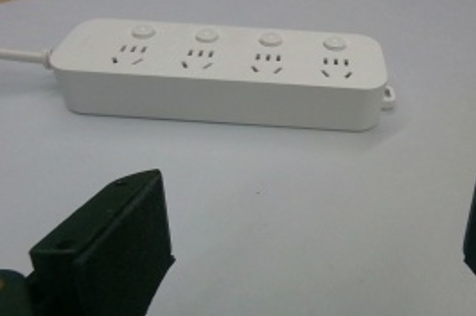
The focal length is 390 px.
How long does the power strip at (139, 69) measure from end to end? Measure in centimetres. A rough figure will do. Leave out the unit. 20
